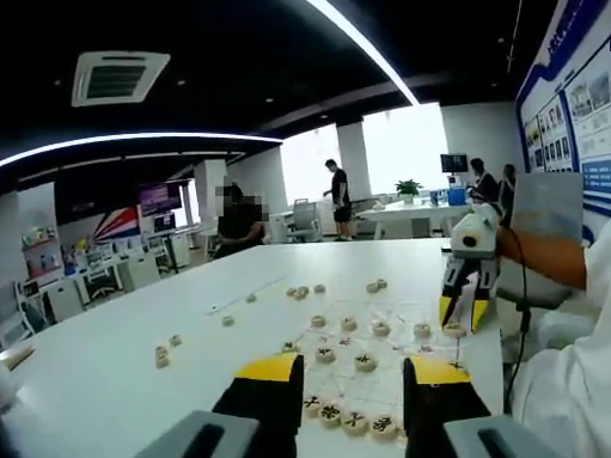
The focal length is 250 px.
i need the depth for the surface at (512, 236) Roughly 35.6 cm
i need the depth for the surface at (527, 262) Roughly 32.7 cm
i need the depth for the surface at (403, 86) Roughly 318.6 cm
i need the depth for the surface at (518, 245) Roughly 33.3 cm
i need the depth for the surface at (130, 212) Roughly 496.7 cm
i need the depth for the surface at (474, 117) Roughly 355.4 cm
